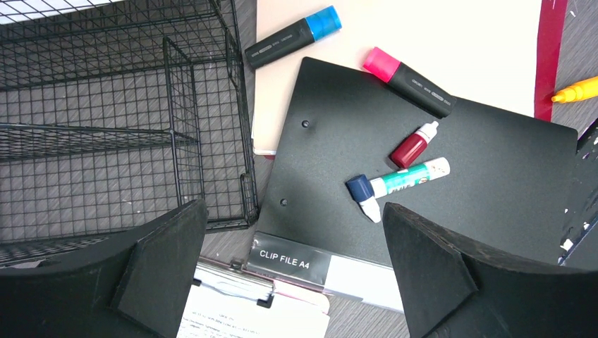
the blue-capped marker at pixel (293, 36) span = 10.6 centimeters
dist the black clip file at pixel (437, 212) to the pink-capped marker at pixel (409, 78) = 14.5 centimeters
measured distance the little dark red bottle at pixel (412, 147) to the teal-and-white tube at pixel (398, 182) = 3.8 centimeters
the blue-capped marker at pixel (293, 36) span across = 2.6 centimeters
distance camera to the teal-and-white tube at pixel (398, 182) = 30.9 centimeters
